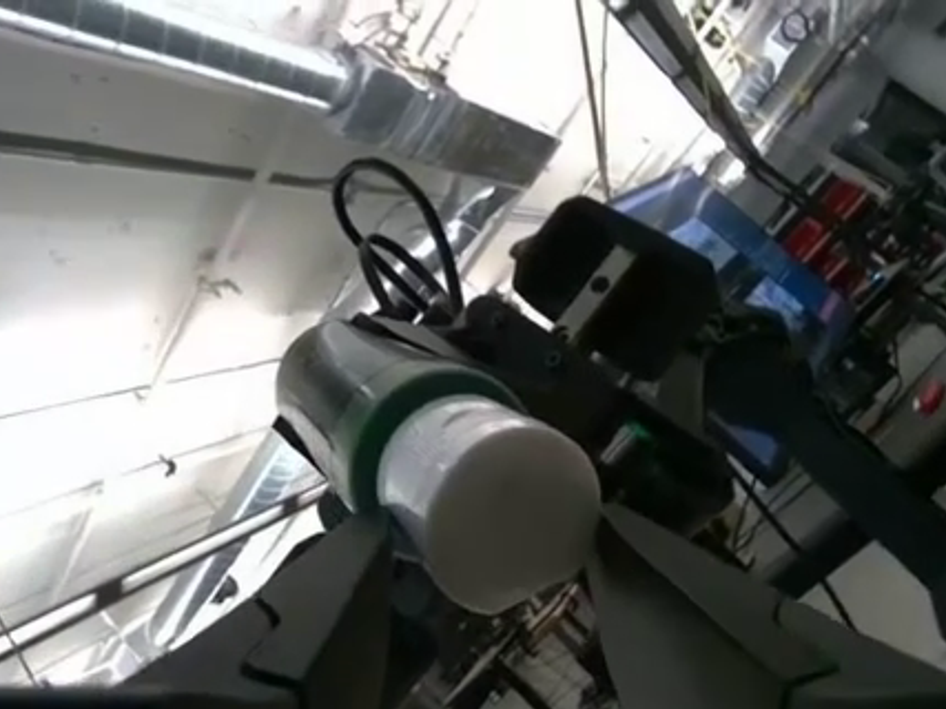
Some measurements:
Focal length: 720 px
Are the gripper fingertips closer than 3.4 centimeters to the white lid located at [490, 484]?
yes

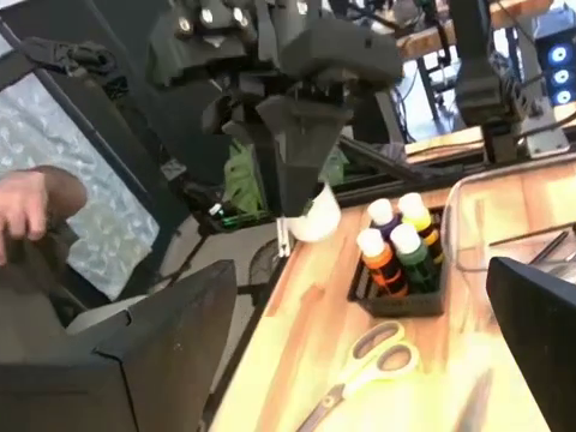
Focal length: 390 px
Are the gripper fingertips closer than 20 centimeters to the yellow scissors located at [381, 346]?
no

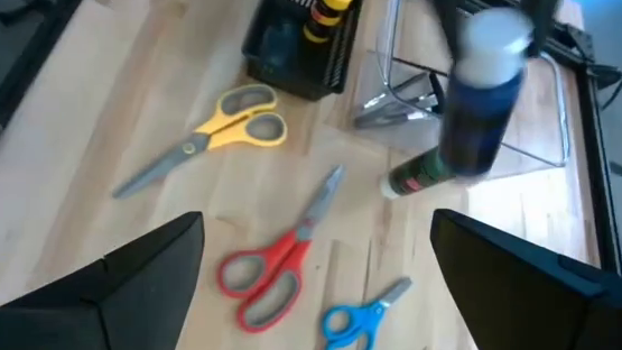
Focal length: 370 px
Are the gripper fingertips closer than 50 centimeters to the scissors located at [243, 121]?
yes

